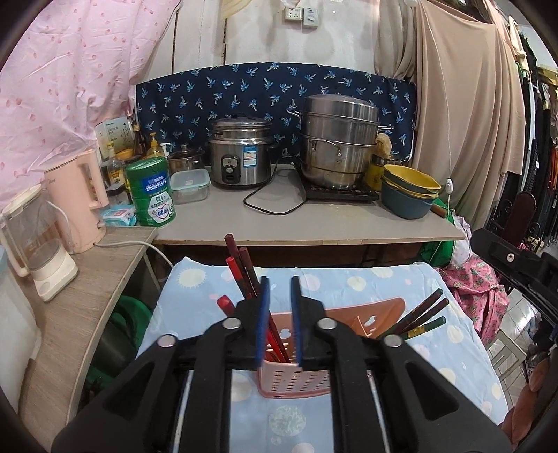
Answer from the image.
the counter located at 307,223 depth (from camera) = 61.3 cm
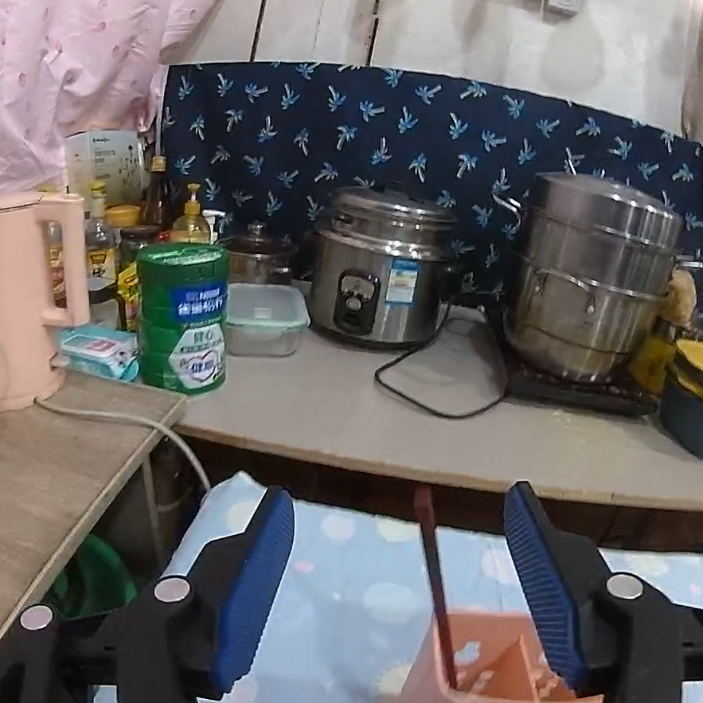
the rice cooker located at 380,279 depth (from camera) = 78.9 cm
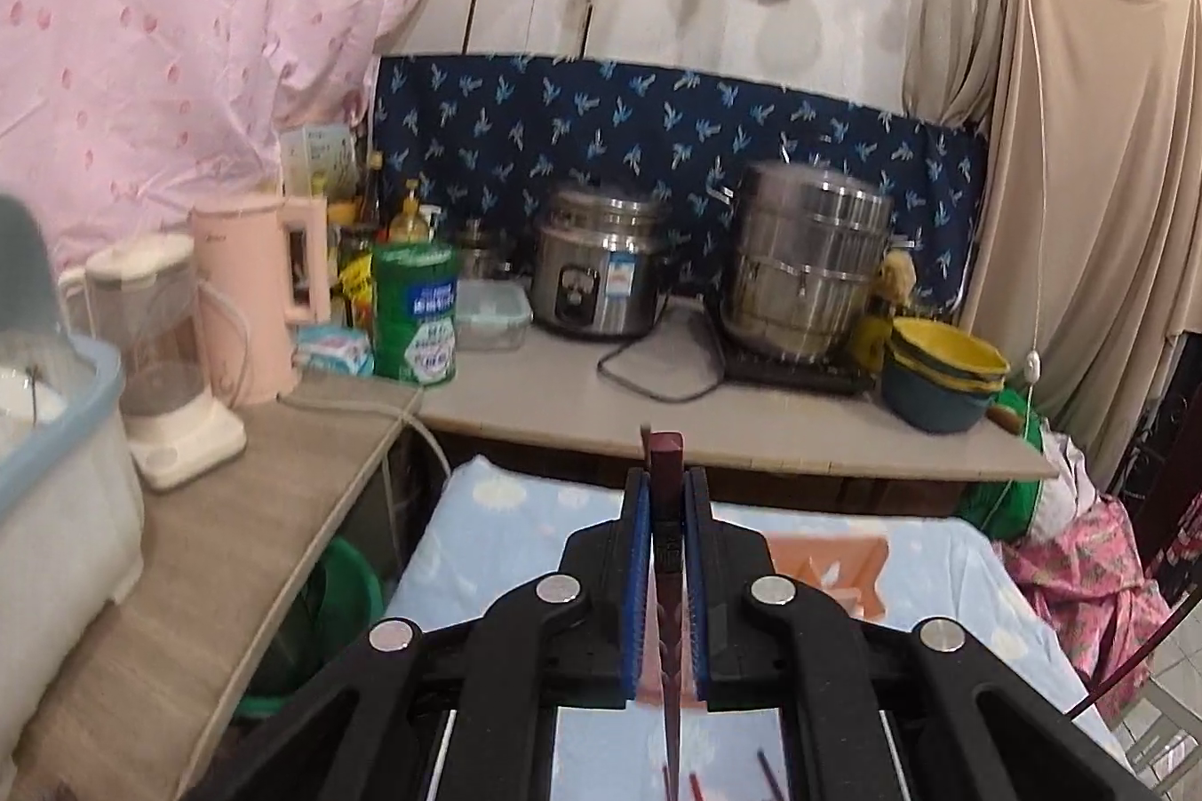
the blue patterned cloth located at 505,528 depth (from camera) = 51.6 cm
